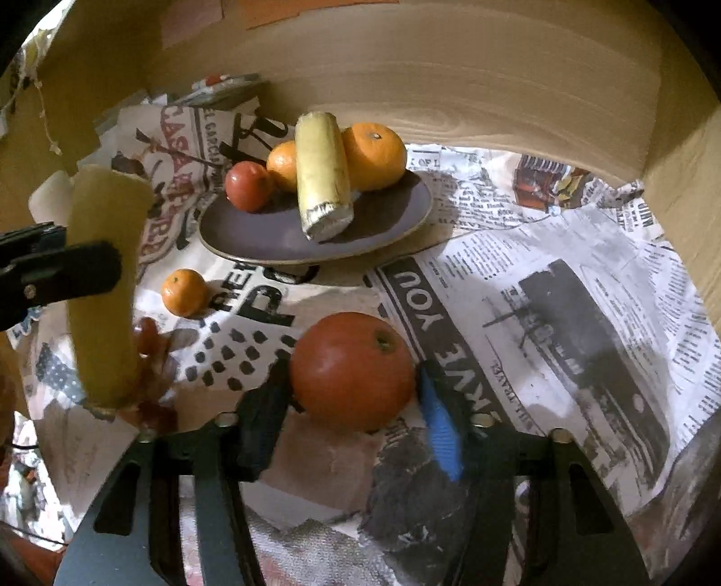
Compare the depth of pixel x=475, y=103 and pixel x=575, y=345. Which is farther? Pixel x=475, y=103 is further away.
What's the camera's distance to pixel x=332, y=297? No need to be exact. About 7 inches from the camera.
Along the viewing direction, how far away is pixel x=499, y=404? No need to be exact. Roughly 5 inches.
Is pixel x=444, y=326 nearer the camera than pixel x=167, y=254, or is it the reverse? That's pixel x=444, y=326.
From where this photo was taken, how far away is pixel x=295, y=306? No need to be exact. Around 7 inches.
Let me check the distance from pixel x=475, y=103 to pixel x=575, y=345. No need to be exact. About 10 inches apart.
